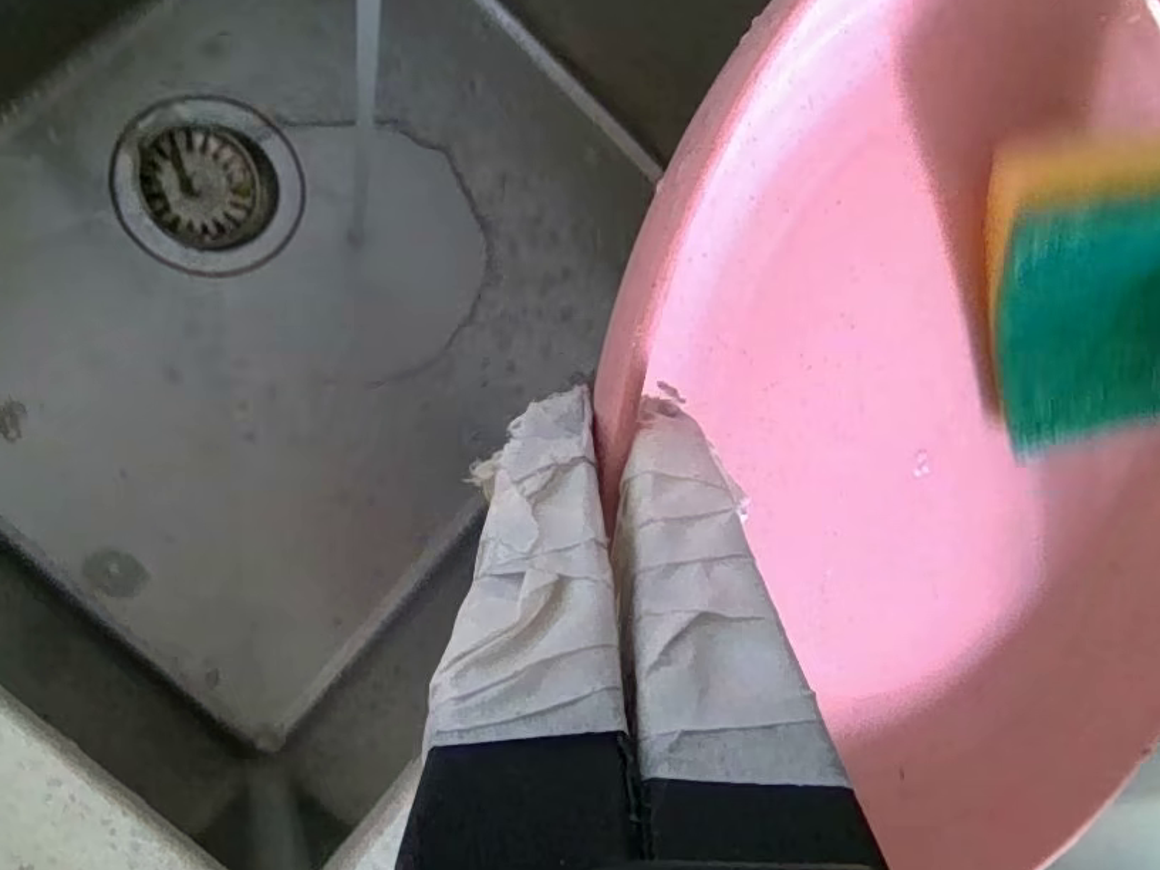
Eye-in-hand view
The depth of the basin @ (114, 411) is 55.8 centimetres.
The estimated width of the drain strainer @ (209, 188) is 11.7 centimetres.
The picture puts the drain strainer @ (209, 188) at a depth of 59.4 centimetres.
